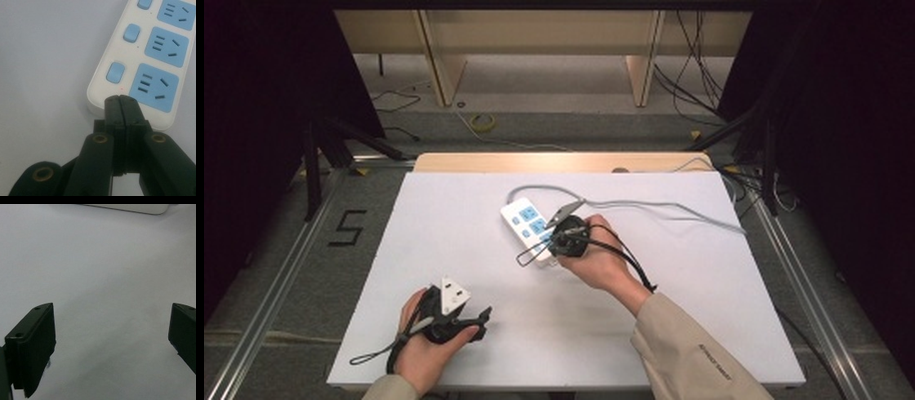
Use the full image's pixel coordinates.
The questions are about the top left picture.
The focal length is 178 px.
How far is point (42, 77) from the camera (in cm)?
17.1
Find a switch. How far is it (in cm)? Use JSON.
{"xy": [115, 72], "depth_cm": 14.4}
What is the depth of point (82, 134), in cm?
15.5
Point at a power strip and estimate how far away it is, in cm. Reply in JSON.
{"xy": [143, 57], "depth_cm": 15.1}
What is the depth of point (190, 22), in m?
0.168
